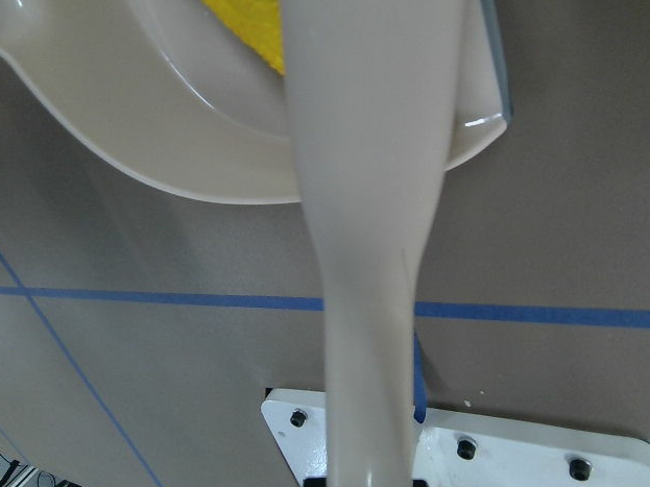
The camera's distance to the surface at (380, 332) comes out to 12.3 centimeters.
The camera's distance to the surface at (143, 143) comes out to 22.2 centimeters.
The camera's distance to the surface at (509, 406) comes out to 27.5 centimeters.
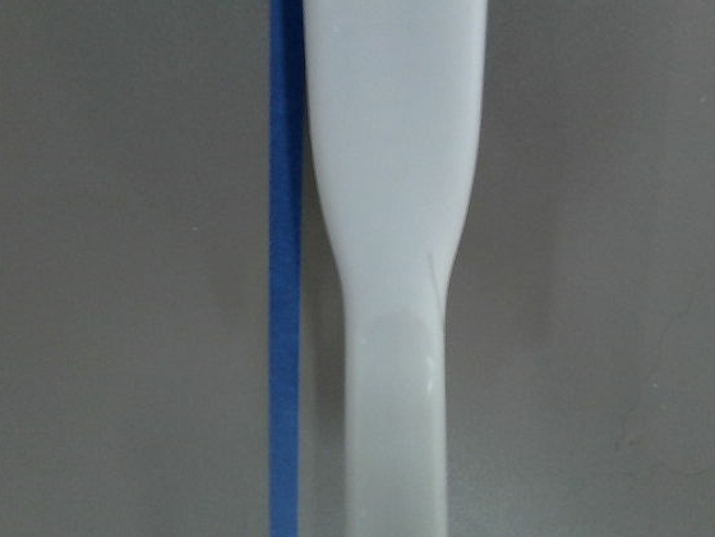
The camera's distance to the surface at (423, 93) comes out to 15.6 centimeters.
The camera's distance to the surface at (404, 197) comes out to 15.8 centimeters.
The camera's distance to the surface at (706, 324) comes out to 19.8 centimeters.
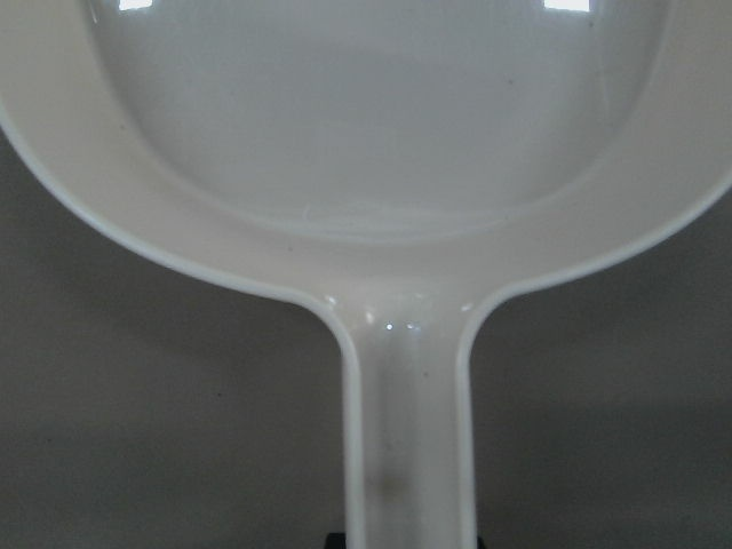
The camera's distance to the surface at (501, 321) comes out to 20.4 centimeters.
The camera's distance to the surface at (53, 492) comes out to 19.2 centimeters.
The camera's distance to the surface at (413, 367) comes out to 14.3 centimeters.
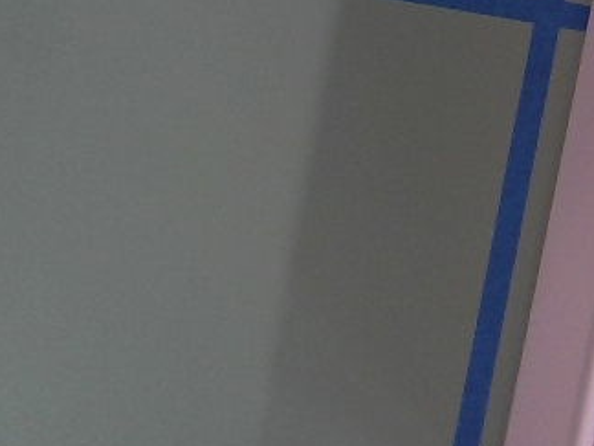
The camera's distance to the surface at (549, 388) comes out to 27.7 centimeters.
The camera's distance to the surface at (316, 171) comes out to 33.0 centimeters.
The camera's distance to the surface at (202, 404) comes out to 34.2 centimeters.
